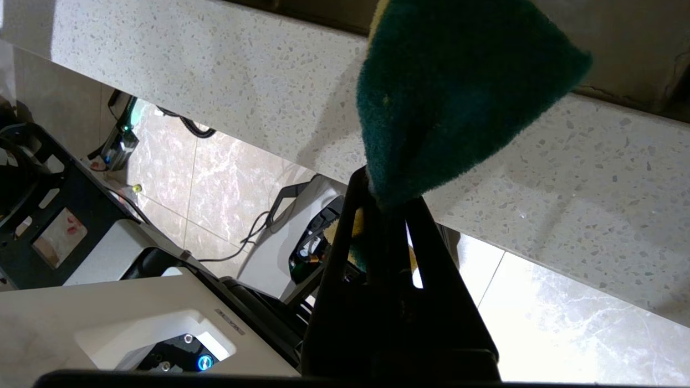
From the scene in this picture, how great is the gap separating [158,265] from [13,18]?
306 mm

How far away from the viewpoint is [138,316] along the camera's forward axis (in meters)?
0.28

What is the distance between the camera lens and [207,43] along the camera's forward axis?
28.3 centimetres

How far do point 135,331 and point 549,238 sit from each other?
308 millimetres

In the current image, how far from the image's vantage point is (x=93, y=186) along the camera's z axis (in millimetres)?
435

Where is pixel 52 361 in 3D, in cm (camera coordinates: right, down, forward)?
(-15.9, 9.1, 19.2)

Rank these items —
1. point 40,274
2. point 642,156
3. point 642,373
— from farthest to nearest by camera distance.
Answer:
point 642,373
point 40,274
point 642,156

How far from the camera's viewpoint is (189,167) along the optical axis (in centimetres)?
151.0

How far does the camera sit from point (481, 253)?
110.3 centimetres

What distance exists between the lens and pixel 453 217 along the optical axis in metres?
0.24

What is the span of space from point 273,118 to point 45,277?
1.179ft

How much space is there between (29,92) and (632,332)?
2.66 metres

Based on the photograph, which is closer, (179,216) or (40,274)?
(40,274)

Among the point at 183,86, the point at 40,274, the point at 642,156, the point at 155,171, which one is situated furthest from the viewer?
the point at 155,171

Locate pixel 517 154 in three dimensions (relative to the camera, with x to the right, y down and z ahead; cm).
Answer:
(10.4, -2.4, 21.5)

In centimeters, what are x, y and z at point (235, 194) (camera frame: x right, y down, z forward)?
(-44.6, 0.3, 144.3)

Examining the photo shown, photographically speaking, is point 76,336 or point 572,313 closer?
point 76,336

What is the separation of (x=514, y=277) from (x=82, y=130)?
189.9 centimetres

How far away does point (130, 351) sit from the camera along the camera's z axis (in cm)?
29.6

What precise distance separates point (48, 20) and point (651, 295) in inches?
21.66

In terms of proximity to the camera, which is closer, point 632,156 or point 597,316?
point 632,156

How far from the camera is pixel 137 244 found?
0.41 metres

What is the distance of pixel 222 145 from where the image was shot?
1420mm
